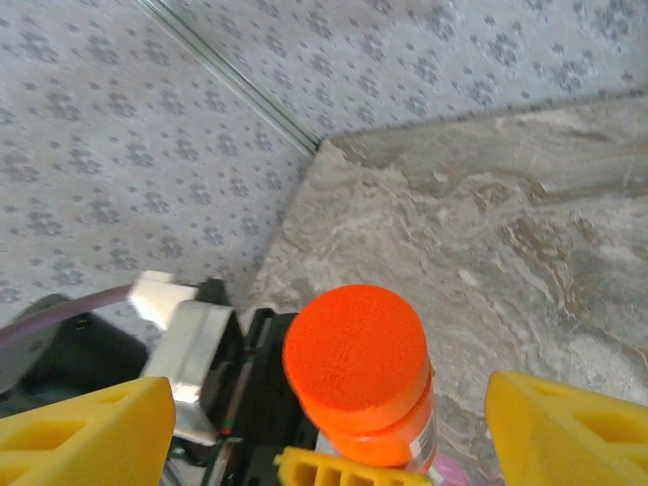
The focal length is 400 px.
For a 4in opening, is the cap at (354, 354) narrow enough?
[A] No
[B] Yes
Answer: [B]
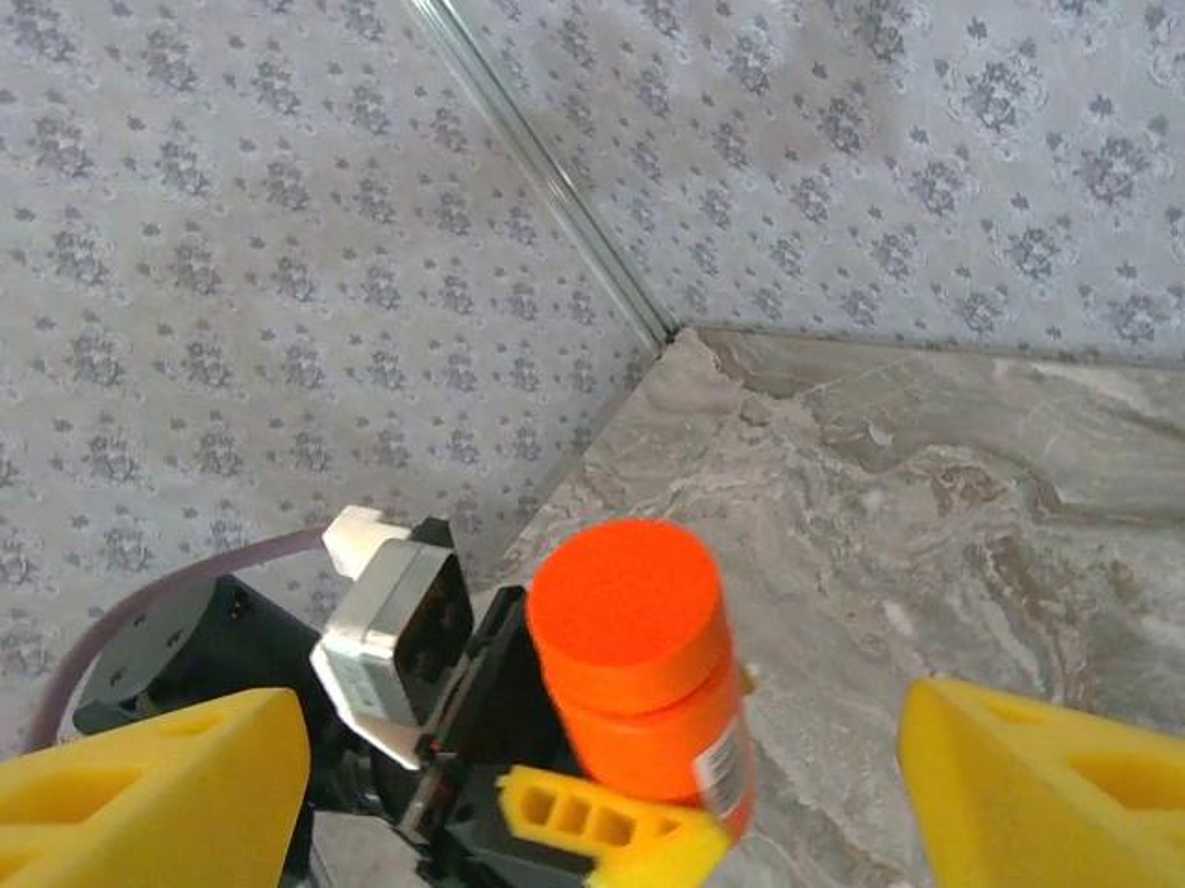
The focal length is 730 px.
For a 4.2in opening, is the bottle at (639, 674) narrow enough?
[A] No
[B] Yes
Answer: [B]
